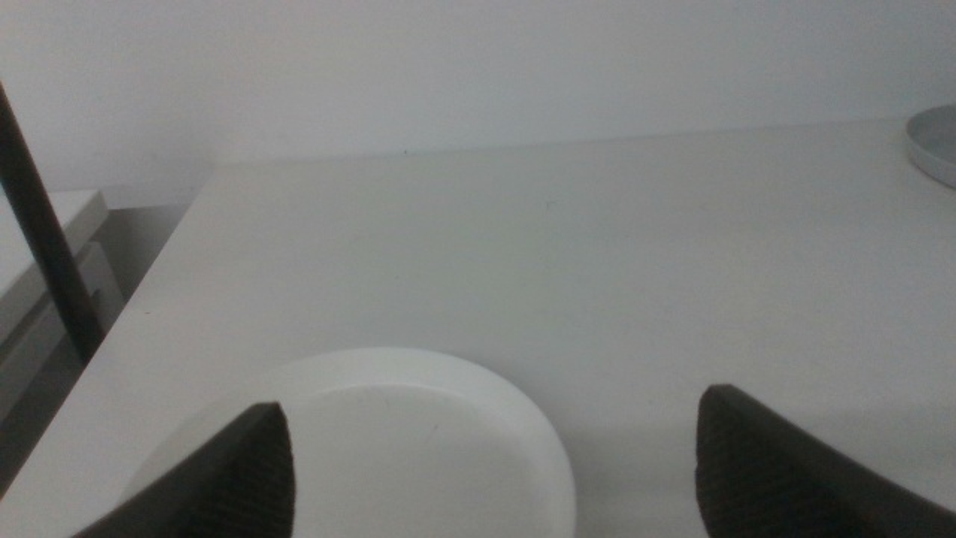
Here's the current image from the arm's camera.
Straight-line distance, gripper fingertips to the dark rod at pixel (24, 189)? 36.4 cm
